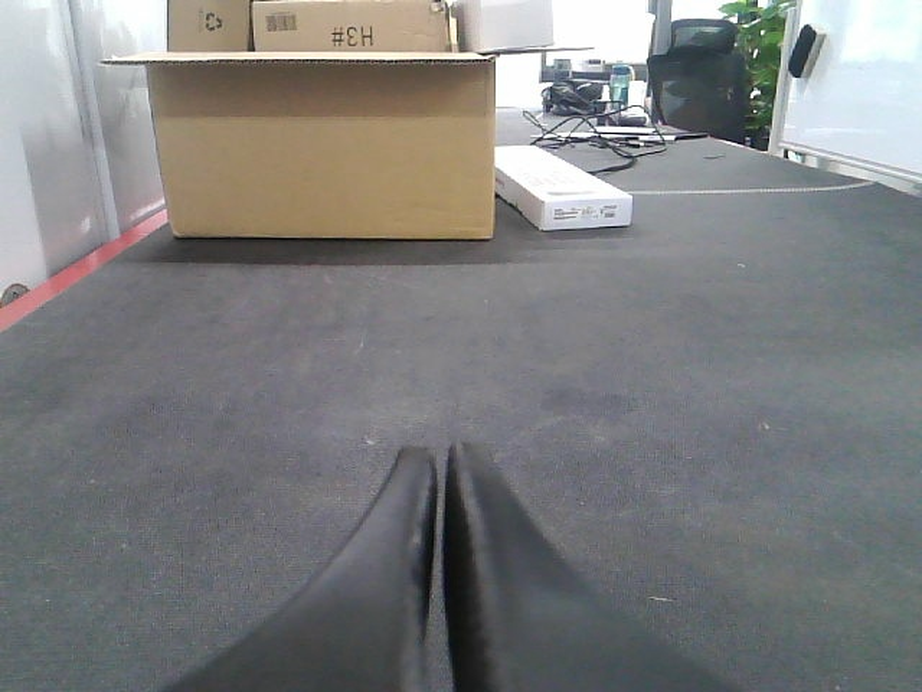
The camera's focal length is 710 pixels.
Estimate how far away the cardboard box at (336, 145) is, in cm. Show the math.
Actual size ≈ 44.3 cm
Edge pixels: (157, 144), (492, 146)
Apparent size = √((492 - 157)² + (146 - 144)²) = 335 px
Depth = focal length × actual size / apparent size = 710 × 44.3 / 335 = 93.9 cm
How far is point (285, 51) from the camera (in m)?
0.933
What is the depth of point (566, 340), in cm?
65.5
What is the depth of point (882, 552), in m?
0.378
